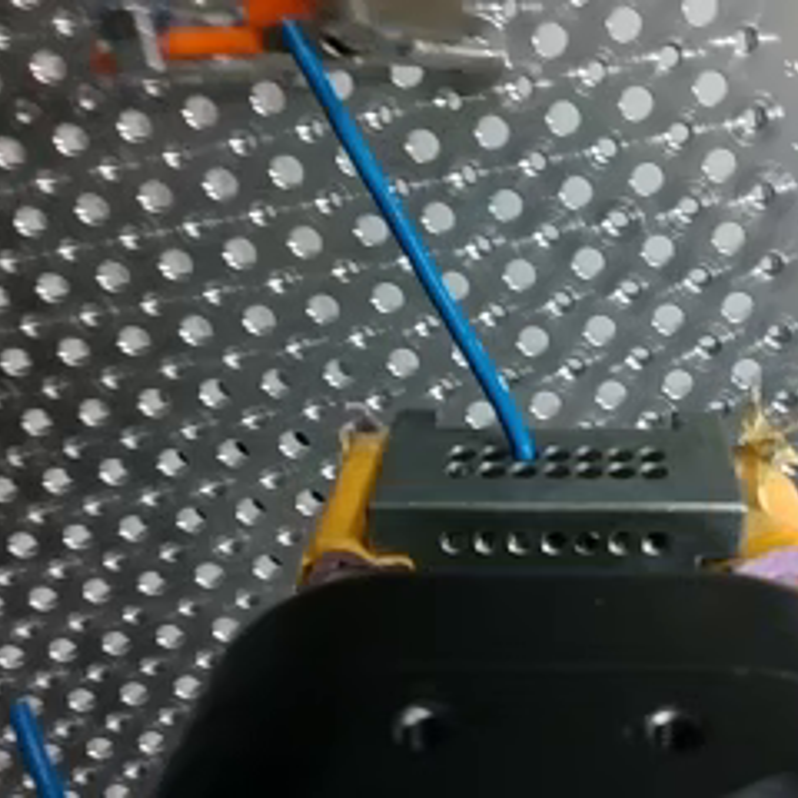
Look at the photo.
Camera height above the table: 28 cm
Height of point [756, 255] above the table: 0 cm
